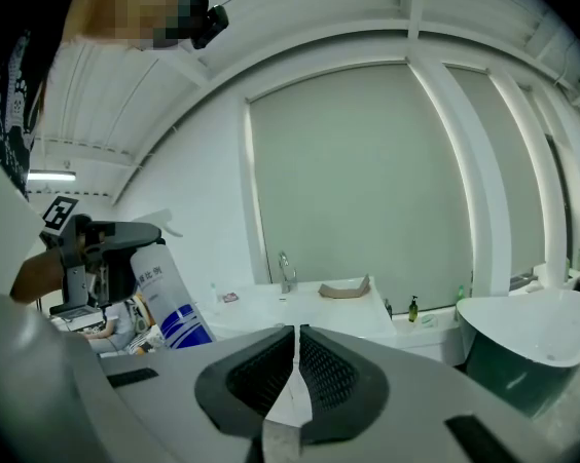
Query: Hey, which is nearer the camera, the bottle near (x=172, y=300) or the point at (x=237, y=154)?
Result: the bottle near (x=172, y=300)
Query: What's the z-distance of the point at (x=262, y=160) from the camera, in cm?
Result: around 126.6 cm
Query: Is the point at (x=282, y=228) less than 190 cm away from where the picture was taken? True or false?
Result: true
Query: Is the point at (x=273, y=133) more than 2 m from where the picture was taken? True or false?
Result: false
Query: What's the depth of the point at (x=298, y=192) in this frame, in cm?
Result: around 114.9 cm
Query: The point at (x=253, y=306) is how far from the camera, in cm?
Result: around 82.2 cm
